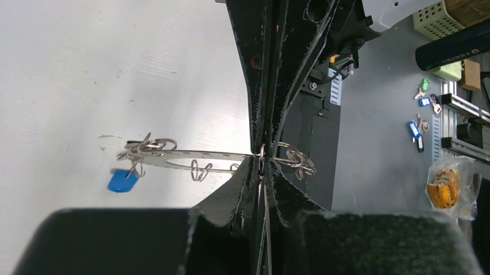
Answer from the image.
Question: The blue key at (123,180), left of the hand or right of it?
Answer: left

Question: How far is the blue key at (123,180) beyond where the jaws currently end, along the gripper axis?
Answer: about 87 mm

